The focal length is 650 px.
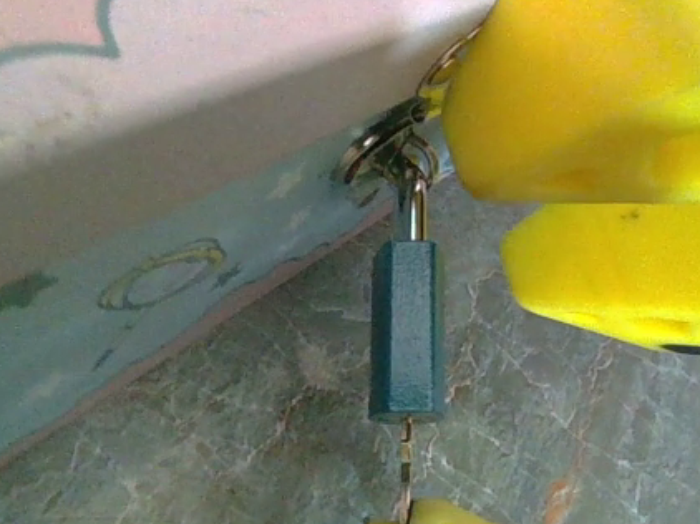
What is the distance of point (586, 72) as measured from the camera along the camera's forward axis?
6.3cm

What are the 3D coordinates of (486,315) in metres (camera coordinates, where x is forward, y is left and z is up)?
(0.152, -0.032, -0.013)

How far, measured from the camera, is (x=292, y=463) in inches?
4.48

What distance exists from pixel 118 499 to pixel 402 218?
2.39 inches

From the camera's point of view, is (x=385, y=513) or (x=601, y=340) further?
(x=601, y=340)

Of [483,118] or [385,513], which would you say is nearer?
[483,118]

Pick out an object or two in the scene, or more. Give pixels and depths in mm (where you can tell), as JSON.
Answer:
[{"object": "thin key", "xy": [403, 471]}, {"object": "tiny teal padlock", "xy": [407, 330], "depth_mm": 89}, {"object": "pastel cartoon tin", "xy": [126, 98], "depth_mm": 49}]

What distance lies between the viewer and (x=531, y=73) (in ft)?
0.230

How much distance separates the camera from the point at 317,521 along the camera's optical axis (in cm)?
11.0

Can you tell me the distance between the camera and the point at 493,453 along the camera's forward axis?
0.434ft

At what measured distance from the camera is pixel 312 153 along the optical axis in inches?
3.28

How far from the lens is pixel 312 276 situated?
0.137 metres

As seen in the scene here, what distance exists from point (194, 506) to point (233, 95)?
73 millimetres

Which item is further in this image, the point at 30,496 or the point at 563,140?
the point at 30,496

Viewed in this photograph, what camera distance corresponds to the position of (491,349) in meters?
0.147

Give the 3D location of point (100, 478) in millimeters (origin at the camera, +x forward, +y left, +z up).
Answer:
(100, 38, -33)

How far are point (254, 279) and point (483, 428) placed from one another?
2.29 inches
